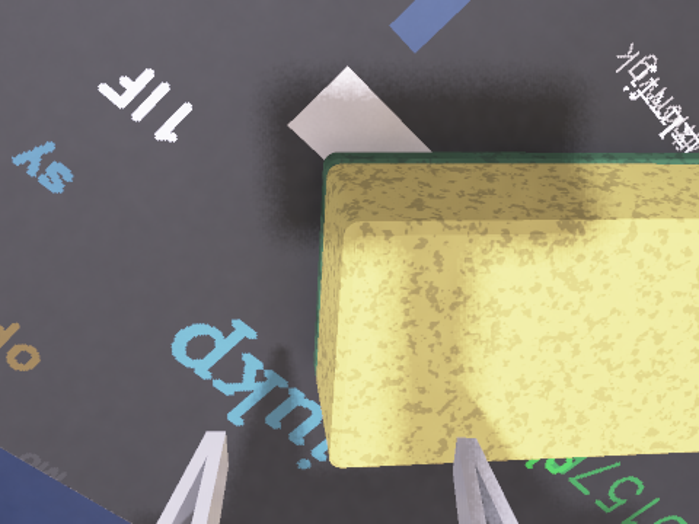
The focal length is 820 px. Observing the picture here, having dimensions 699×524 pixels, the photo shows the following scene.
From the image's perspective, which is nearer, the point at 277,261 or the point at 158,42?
the point at 158,42

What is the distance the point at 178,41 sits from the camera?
168 mm

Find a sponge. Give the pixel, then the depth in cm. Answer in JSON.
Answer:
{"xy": [539, 303], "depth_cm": 16.6}

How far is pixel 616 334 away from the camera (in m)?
0.17

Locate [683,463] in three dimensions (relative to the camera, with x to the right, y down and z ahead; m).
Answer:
(0.100, 0.061, 0.249)

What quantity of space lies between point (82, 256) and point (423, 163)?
0.08 metres

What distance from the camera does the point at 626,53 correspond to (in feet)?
0.60

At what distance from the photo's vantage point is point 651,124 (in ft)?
0.63

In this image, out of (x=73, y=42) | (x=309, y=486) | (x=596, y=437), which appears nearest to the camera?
(x=73, y=42)

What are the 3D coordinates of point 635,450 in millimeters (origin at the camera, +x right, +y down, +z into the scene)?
(65, 43, 189)

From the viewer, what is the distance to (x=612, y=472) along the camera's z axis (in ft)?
0.81

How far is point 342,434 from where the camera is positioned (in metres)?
0.17

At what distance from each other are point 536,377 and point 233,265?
0.07 meters

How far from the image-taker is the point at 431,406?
0.17m

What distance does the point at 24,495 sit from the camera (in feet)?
4.19

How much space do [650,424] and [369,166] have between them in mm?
86

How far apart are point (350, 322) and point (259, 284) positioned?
44 mm

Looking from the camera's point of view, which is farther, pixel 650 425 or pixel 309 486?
pixel 309 486
